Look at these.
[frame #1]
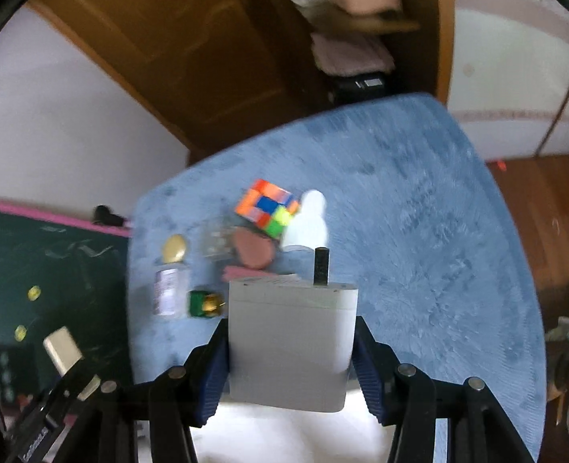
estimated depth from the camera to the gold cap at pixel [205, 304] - 309 mm
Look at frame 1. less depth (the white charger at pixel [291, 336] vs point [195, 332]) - The white charger at pixel [291, 336]
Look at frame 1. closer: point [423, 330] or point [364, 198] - Point [423, 330]
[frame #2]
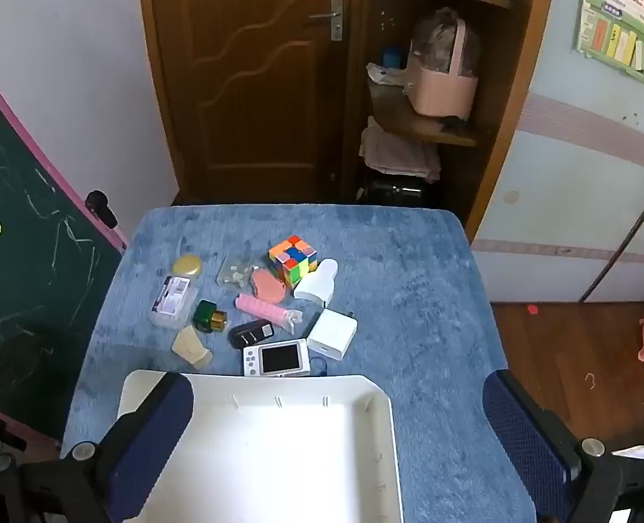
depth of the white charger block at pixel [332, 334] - 467 mm
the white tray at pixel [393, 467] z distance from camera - 298 mm
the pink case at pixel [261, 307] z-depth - 504 mm
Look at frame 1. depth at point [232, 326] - 93 mm
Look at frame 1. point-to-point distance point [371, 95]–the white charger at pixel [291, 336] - 984 mm
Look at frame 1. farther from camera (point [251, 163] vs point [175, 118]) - Point [175, 118]
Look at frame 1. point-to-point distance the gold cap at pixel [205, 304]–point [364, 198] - 254 mm
